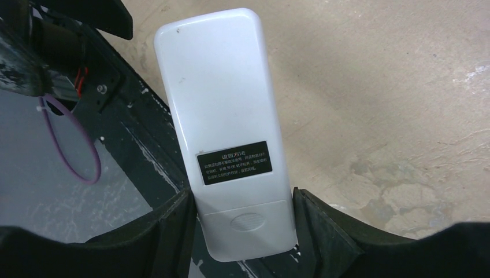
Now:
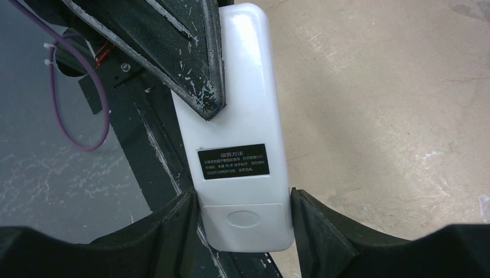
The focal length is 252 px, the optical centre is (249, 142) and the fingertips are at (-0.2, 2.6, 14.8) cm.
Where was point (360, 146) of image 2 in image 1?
[373, 92]
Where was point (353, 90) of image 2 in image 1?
[346, 25]
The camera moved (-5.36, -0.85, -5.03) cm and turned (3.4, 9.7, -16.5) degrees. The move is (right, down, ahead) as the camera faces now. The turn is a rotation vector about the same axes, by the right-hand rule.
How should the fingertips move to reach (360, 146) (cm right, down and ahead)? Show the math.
In image 1: (373, 92)
Lens distortion: small
Corrected for the turn = (373, 92) rotated by (-3.4, -9.7, 16.5) degrees = (330, 139)
Disparity in x = 330 - 360 = -30 px
Pixels from centre = 330 - 249 = 81 px
Depth = (focal length * move right - pixels from centre * move ahead) / disparity = (252 * (-5.36) - 81 * (-5.03)) / (-30) = (-1350.72 - (-407.43)) / (-30) = -943.29 / (-30) = 31.4 cm
Right of the camera ~ 14.0 cm
Down from the camera ~ 0.5 cm
Offset = (right, down, depth) - fingertips = (14.0, 0.5, 31.4) - (-0.2, 2.6, 14.8) = (14.2, -2.1, 16.6) cm
Between the fingers? no
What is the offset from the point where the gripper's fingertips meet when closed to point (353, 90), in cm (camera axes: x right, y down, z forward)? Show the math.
In image 1: (346, 25)
Lens distortion: small
Corrected for the turn = (346, 25) rotated by (-3.4, -9.7, 16.5) degrees = (323, 72)
Disparity in x = 323 - 353 = -30 px
Pixels from centre = 323 - 249 = 74 px
Depth = (focal length * move right - pixels from centre * move ahead) / disparity = (252 * (-5.36) - 74 * (-5.03)) / (-30) = (-1350.72 - (-372.22)) / (-30) = -978.5 / (-30) = 32.6 cm
Right of the camera ~ 13.6 cm
Down from the camera ~ -6.8 cm
Offset = (right, down, depth) - fingertips = (13.6, -6.8, 32.6) - (-0.2, 2.6, 14.8) = (13.8, -9.4, 17.8) cm
Between the fingers? no
